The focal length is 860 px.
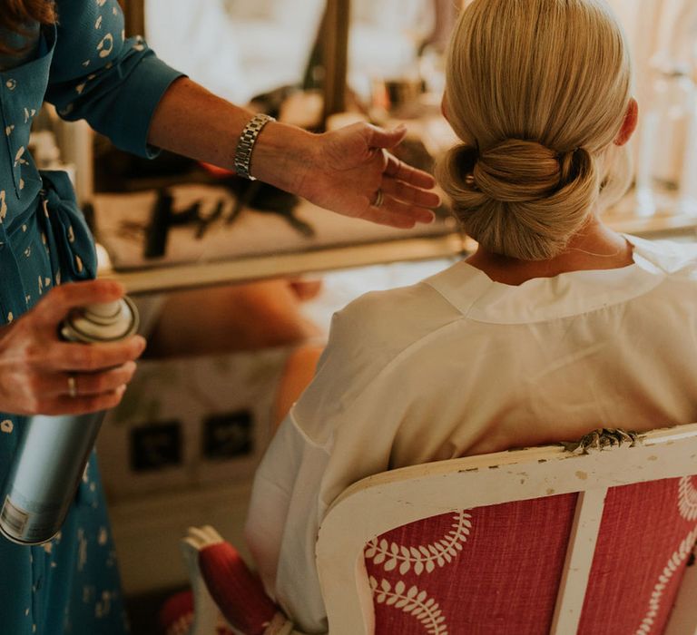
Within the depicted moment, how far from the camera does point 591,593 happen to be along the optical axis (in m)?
0.86

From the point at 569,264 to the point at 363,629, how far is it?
423 mm

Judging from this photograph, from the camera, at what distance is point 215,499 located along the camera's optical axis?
200 centimetres

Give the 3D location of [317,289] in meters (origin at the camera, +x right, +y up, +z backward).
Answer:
(-0.07, 0.07, -2.04)

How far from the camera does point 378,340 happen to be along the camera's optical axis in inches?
33.0

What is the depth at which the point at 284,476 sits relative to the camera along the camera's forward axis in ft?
3.15

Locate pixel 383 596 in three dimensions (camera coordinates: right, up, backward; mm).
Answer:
(34, -274, -844)

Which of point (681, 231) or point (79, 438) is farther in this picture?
point (681, 231)

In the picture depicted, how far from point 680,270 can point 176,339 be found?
1187mm

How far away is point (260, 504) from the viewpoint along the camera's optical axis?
99 centimetres

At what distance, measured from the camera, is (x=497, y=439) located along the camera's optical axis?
85 centimetres

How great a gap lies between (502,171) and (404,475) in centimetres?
33

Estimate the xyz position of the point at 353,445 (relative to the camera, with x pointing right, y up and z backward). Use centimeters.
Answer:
(0, -12, -83)

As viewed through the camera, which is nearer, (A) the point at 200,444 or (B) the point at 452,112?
(B) the point at 452,112

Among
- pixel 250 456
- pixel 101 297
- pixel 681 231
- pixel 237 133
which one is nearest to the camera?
pixel 101 297

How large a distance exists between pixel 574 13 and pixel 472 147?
0.18 metres

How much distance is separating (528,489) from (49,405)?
0.39 m

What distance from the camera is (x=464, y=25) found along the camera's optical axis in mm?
849

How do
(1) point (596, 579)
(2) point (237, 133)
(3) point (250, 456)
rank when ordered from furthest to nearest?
(3) point (250, 456) > (2) point (237, 133) > (1) point (596, 579)

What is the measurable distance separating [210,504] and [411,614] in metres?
1.21

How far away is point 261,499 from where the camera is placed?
3.25 ft

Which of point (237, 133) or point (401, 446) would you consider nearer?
point (401, 446)

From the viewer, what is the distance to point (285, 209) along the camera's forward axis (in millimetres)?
1631
